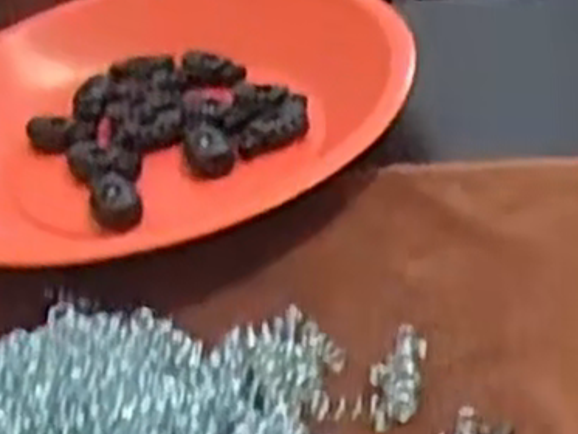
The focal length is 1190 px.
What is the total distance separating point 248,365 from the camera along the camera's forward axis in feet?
1.091

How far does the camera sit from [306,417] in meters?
0.320

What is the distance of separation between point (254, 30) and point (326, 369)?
19.4 centimetres

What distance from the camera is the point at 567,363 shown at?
31.6cm

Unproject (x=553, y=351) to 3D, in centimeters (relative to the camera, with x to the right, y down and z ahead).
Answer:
(7.2, 3.6, 32.0)

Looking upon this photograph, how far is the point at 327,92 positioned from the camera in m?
0.464

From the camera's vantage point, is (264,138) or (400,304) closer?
(400,304)

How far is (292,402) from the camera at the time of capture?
322mm

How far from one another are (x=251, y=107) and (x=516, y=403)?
0.177 m

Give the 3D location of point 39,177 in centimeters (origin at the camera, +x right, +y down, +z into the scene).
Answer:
(-9.2, -1.5, 45.0)

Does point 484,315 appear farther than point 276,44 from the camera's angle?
No

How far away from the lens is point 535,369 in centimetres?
31.7

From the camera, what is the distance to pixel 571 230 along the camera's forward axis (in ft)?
1.175

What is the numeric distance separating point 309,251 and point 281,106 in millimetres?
79

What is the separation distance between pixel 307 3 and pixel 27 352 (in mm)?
214

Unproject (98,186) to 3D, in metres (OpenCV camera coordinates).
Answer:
(-0.066, -0.011, 0.421)

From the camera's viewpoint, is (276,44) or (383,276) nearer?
(383,276)

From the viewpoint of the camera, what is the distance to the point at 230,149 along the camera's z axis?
0.425 metres

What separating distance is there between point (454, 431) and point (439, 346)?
0.122ft

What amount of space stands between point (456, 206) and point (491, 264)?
1.29 inches

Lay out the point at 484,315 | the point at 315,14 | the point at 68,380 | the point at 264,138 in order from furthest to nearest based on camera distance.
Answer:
the point at 315,14 > the point at 264,138 > the point at 484,315 > the point at 68,380

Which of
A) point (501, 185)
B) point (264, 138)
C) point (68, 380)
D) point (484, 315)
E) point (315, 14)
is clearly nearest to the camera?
point (68, 380)

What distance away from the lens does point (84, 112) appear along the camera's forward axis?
0.470 metres
